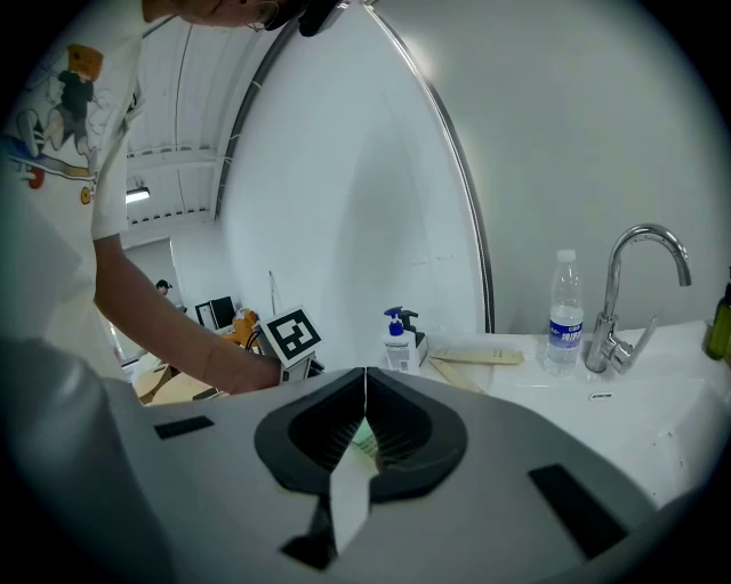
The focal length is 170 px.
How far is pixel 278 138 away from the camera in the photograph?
0.723 meters

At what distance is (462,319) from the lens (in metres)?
0.391

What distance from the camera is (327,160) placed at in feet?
1.780

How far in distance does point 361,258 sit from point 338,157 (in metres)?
0.364

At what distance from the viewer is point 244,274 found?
183.0cm

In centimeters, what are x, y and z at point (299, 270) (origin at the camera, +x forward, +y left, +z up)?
(86.2, 34.2, 9.6)

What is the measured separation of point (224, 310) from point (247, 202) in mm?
2225

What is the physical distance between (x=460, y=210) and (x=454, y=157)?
0.141 m

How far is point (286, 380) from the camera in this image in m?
0.169

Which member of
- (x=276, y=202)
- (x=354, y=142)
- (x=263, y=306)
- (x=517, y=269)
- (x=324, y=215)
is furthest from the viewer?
(x=263, y=306)

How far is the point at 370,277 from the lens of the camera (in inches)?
21.95

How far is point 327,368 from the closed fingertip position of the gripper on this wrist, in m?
0.985

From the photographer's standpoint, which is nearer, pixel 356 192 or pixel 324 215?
pixel 356 192

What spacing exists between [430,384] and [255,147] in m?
1.676

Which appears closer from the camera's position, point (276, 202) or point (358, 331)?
point (358, 331)

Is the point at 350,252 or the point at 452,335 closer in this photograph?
the point at 452,335

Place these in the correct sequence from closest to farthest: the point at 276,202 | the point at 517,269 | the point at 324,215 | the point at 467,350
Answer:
the point at 467,350 → the point at 517,269 → the point at 324,215 → the point at 276,202

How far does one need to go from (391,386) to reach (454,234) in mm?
372

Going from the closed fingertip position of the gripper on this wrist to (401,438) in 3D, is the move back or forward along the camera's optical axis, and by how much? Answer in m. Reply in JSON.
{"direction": "back", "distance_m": 0.038}

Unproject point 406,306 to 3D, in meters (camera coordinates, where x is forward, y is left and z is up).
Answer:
(0.495, -0.118, -0.050)

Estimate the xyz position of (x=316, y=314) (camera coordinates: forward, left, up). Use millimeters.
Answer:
(858, 249, -128)

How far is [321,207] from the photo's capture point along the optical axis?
0.626 m

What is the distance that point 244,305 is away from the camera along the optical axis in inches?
94.83

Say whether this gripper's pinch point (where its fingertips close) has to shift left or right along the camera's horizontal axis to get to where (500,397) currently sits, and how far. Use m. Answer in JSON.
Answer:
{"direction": "right", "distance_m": 0.247}

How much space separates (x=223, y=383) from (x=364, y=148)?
0.623 meters

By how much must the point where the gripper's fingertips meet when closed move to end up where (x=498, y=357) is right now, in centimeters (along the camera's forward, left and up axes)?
(18.2, -27.9, -8.7)

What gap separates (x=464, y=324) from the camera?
1.276 ft
